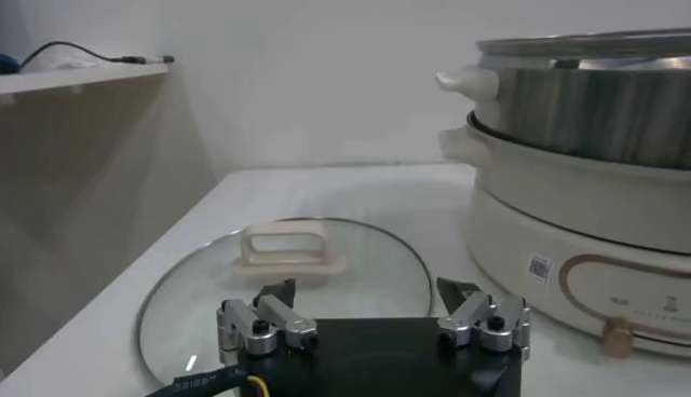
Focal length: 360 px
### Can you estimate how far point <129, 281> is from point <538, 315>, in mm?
roughly 417 millimetres

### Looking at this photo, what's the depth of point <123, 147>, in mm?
roughly 713 millimetres

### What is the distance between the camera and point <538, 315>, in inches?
roughly 12.1 inches

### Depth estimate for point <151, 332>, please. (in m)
roughly 0.313 metres

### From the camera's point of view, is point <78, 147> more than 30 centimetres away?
yes

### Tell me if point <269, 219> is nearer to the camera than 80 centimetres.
yes

